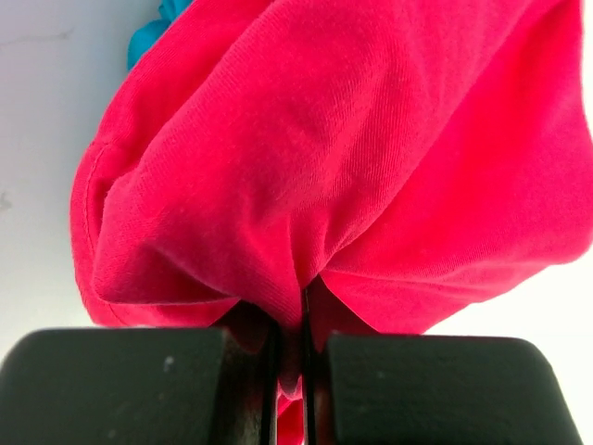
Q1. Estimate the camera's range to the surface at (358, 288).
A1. ~0.152 meters

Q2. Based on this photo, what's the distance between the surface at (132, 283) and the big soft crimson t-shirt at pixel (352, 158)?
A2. ~0.071 meters

